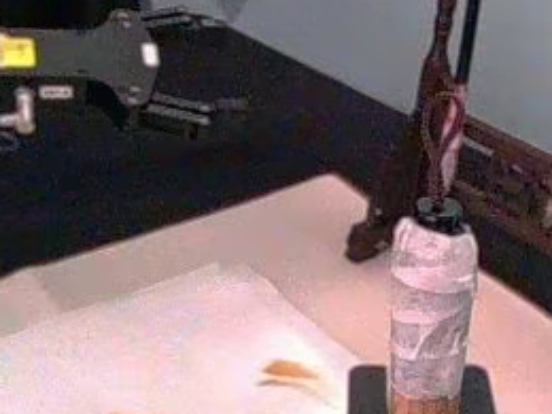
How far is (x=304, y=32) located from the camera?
907 mm

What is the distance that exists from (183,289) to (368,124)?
301 millimetres

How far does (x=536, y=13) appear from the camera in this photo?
2.126ft

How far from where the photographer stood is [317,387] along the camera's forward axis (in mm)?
462

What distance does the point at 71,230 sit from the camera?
0.605 metres

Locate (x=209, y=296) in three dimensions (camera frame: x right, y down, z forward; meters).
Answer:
(-0.040, 0.054, 0.535)

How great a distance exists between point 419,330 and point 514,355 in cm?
38.0

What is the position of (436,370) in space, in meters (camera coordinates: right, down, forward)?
(0.026, 0.026, 0.136)

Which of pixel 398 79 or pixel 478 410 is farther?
pixel 398 79

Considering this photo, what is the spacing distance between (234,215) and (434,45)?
198 mm

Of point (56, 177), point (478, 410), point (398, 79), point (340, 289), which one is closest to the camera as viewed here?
point (478, 410)

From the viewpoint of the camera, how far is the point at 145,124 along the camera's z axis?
1.669 feet

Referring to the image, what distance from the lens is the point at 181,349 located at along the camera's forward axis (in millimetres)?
492

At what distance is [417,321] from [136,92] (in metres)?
0.390

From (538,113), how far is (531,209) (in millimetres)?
204

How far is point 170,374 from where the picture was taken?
0.473 m

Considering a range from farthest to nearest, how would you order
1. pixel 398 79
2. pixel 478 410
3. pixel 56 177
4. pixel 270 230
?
1. pixel 398 79
2. pixel 56 177
3. pixel 270 230
4. pixel 478 410

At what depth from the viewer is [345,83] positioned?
2.855 ft

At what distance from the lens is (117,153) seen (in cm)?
71.3

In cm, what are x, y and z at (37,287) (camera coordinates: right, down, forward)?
(-14.6, 4.8, 54.6)

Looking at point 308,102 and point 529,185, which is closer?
point 529,185

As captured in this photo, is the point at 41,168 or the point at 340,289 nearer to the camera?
the point at 340,289

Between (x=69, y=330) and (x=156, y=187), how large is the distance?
0.587 feet
